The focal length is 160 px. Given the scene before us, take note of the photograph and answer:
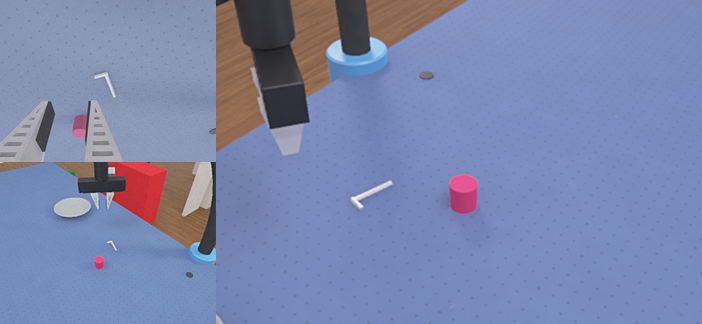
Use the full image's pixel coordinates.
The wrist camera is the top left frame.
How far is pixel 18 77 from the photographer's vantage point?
23.9cm

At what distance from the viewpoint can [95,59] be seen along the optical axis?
0.225 meters

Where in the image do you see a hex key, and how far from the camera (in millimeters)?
[108,81], 245 millimeters

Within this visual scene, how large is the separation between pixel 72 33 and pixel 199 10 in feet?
0.493

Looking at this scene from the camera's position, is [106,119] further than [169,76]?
Yes

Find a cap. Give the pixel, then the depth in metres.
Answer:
(79, 126), 0.281 metres

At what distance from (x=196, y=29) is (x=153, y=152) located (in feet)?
1.044

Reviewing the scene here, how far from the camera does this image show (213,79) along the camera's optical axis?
0.845 ft

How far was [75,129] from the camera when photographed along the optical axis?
28.0 centimetres

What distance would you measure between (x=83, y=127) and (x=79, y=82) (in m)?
0.085

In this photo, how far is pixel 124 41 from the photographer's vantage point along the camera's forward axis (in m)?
0.210

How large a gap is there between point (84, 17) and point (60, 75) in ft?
0.307

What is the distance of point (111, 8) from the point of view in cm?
18.3

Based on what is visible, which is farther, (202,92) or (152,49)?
(202,92)

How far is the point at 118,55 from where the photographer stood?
22.2 cm

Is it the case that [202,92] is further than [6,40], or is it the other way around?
[202,92]

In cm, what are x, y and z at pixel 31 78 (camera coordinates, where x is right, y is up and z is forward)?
(-11.5, 0.4, 24.1)

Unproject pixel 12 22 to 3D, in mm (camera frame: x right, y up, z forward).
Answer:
(-111, 68, 187)

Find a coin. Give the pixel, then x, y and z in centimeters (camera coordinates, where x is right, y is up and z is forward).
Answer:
(215, 131), at (22.9, -10.7, 35.0)

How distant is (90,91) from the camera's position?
0.864ft
